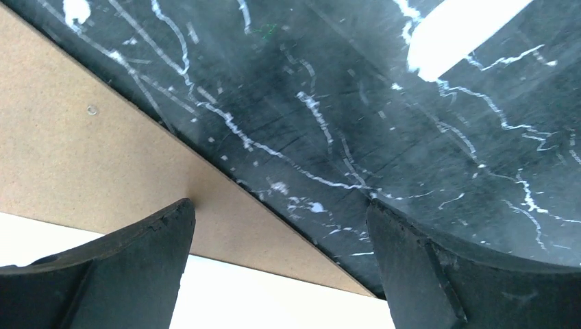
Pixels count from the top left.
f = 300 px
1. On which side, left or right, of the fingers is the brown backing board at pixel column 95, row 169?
Left
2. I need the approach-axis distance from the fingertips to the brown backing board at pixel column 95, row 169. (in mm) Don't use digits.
Eight millimetres
